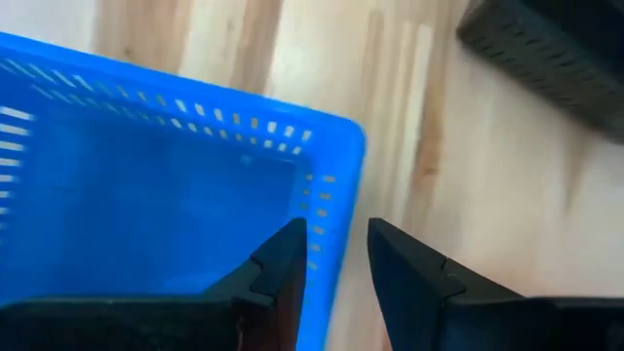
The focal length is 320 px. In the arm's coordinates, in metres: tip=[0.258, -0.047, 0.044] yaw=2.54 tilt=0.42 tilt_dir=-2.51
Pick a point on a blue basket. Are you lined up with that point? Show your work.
Blue basket: pixel (167, 195)
Going straight down, the gripper lands at: (315, 219)
Error right in the image ≈ -0.077 m
Error up in the image ≈ 0.013 m
Image right, in the arm's axes = (cos(yaw), sin(yaw)) = (cos(2.54), sin(2.54)) = (-0.824, 0.566)
Image up, in the arm's axes = (-sin(yaw), cos(yaw)) = (-0.566, -0.824)
Move = error right · image right + error up · image up = -0.077 · (-0.824, 0.566) + 0.013 · (-0.566, -0.824) = (0.056, -0.054) m
Target = tip + move = (0.258, -0.047) + (0.056, -0.054) = (0.314, -0.101) m
Length of the move = √(0.056² + (-0.054)²) = 0.078 m
Lined up (within 0.02 m)? 0.078 ≥ 0.02, so no
